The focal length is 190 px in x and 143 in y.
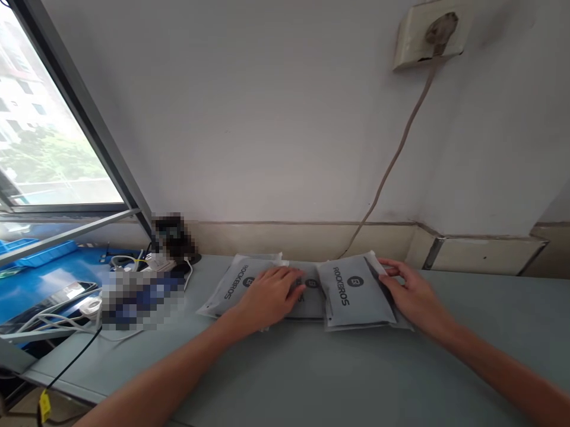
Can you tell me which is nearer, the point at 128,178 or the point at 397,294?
the point at 397,294

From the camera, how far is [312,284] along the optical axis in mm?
426

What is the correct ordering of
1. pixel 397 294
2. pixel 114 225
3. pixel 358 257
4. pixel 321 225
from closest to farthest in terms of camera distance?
pixel 397 294, pixel 358 257, pixel 321 225, pixel 114 225

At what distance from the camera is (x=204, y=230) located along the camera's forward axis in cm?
65.8

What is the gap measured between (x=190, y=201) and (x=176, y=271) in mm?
264

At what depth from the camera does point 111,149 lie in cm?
41.7

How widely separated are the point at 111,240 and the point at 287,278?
31.01 inches

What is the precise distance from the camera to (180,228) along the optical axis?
509mm

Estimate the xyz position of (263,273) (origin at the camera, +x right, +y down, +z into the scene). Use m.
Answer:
(-0.046, 0.165, 0.387)

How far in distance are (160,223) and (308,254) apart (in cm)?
44.7

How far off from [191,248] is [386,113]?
0.635 meters

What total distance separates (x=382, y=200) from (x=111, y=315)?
752 mm

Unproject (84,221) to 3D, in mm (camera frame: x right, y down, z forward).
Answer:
(-793, 39, 665)

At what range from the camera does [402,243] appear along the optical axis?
0.570m

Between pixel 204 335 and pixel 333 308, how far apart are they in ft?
0.718

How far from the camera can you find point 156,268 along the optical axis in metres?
0.474

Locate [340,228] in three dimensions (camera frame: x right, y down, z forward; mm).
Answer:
(153, 57, 543)

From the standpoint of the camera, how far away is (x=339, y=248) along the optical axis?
0.566m

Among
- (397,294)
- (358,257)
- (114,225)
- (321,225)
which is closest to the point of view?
(397,294)

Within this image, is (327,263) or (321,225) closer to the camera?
(327,263)

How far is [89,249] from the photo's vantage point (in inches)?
27.14

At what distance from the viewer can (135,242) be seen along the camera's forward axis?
0.722 m
